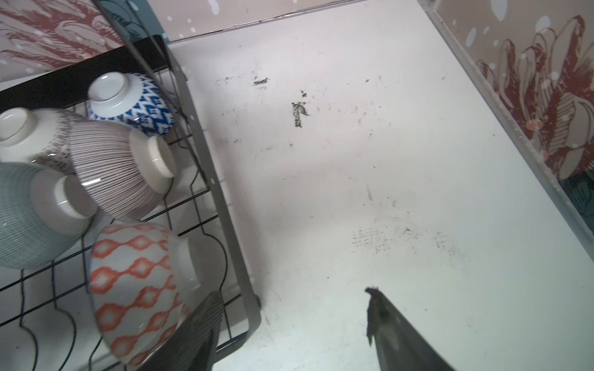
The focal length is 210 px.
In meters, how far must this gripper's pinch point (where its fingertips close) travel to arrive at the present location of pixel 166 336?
0.14

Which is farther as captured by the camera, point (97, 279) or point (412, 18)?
point (412, 18)

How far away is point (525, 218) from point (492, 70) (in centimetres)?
26.7

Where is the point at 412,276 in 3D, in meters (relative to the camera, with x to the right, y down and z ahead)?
(0.136, 0.103, 0.243)

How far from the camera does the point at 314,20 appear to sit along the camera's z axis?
41.0 cm

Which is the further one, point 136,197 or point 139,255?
point 136,197

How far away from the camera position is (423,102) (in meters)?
0.33

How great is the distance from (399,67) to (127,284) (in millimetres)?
441

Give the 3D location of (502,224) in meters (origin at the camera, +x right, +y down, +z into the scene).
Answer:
(0.255, 0.049, 0.258)

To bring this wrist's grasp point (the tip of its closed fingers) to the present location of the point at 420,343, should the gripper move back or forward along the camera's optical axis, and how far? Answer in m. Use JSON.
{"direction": "back", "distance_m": 0.030}

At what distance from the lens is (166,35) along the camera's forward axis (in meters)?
0.43

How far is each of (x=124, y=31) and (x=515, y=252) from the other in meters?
0.72

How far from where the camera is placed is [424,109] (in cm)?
32.2

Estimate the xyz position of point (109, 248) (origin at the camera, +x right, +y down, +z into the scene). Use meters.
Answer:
(-0.142, 0.047, 0.158)

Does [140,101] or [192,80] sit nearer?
[140,101]

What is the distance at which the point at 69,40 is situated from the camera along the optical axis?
0.41 m

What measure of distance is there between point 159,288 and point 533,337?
365mm

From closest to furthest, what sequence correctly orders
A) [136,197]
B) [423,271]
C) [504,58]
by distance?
[136,197] < [423,271] < [504,58]

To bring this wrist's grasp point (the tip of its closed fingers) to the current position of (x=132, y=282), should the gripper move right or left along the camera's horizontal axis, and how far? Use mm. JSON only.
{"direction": "left", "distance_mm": 118}

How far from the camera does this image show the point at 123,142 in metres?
0.21

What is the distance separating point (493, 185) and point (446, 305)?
0.16m

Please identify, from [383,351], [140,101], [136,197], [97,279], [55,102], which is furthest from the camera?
[55,102]

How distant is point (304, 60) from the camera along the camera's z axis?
1.227ft

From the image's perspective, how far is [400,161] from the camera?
29.5 cm

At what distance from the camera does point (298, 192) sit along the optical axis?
11.33 inches

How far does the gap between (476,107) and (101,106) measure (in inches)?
20.58

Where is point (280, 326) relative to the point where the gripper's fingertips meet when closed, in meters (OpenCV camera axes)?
(-0.016, 0.100, 0.139)
